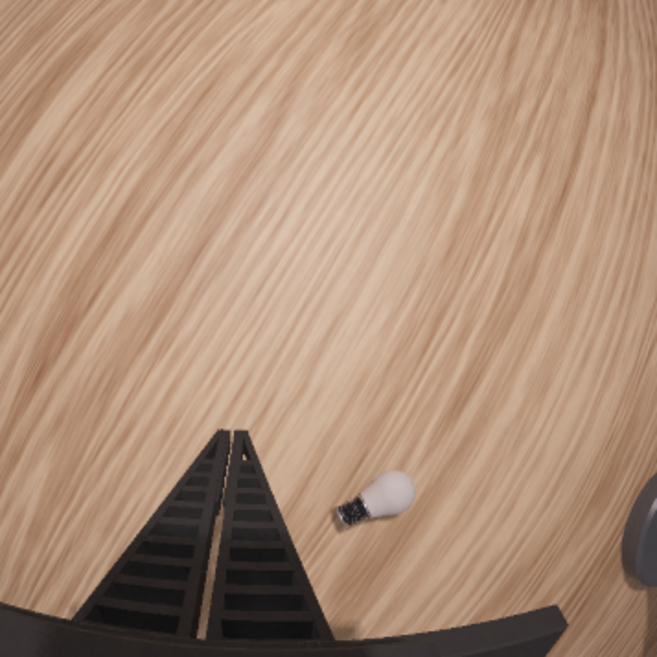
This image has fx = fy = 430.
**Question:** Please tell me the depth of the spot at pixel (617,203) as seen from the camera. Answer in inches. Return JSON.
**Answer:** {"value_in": 9.7}

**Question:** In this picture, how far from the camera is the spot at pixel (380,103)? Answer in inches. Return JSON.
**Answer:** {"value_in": 9.0}

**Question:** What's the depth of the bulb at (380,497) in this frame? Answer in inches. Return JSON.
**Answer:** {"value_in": 7.5}

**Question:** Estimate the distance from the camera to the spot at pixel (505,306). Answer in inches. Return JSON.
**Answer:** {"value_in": 9.0}

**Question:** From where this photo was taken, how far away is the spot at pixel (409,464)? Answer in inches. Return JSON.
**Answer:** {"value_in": 8.4}

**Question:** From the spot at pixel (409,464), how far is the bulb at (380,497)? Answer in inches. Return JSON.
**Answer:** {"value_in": 1.2}

